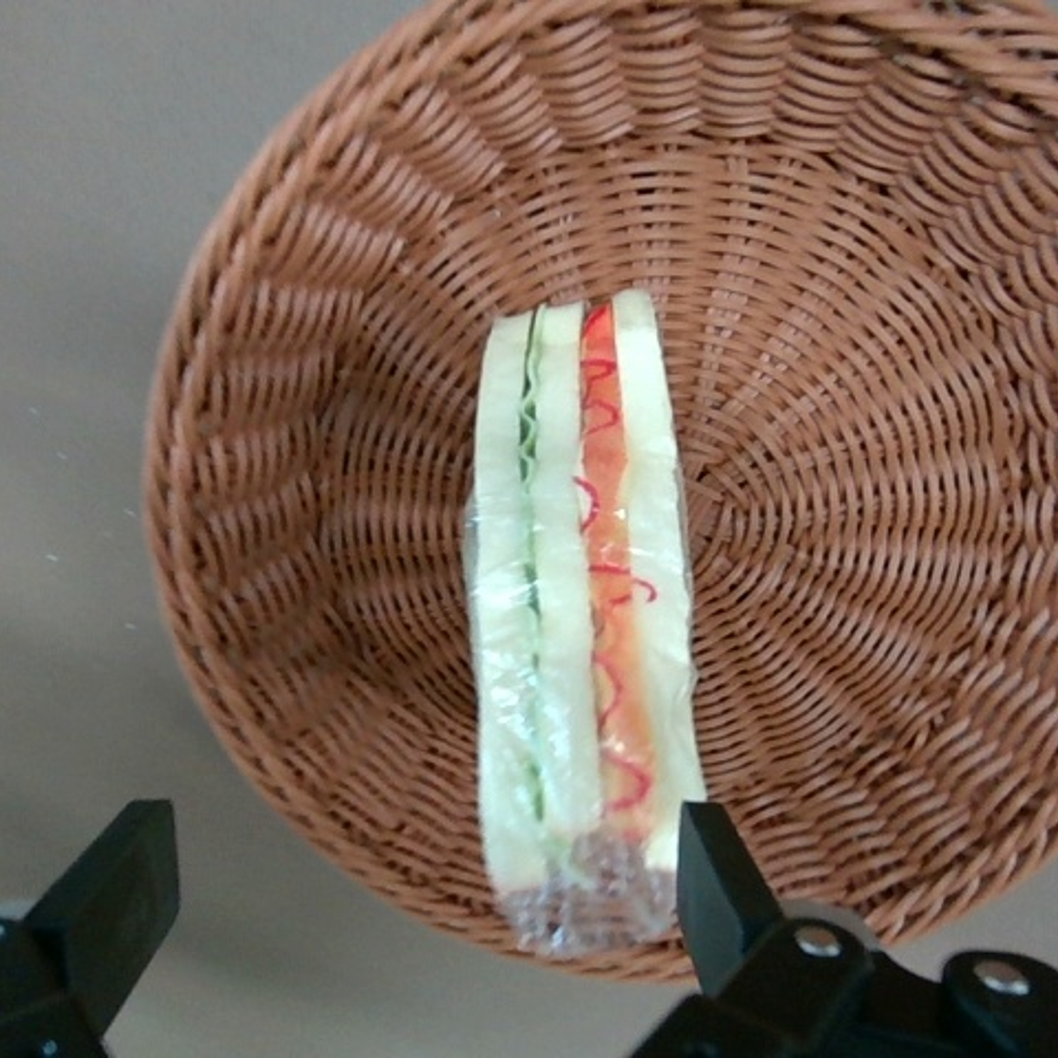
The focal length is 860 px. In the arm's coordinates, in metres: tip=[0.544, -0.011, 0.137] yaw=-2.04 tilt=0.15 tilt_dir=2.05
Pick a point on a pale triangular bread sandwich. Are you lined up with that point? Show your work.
Pale triangular bread sandwich: at (583, 638)
Where the gripper would land: (492, 587)
Offset right in the image ≈ 0.028 m
Offset up in the image ≈ 0.021 m (measured parallel to the ground, though from here the point appears below the landing spot)
Image right, in the arm's axes = (cos(yaw), sin(yaw)) = (cos(-2.04), sin(-2.04)) = (-0.452, -0.892)
Image up, in the arm's axes = (-sin(yaw), cos(yaw)) = (0.892, -0.452)
Move = offset right × image right + offset up × image up = 0.028 × (-0.452, -0.892) + 0.021 × (0.892, -0.452) = (0.006, -0.034) m
New position = tip + move = (0.544, -0.011) + (0.006, -0.034) = (0.550, -0.045) m
Length of the move = √(0.006² + (-0.034)²) = 0.035 m
Lined up (within 0.02 m)? 0.035 ≥ 0.02, so no
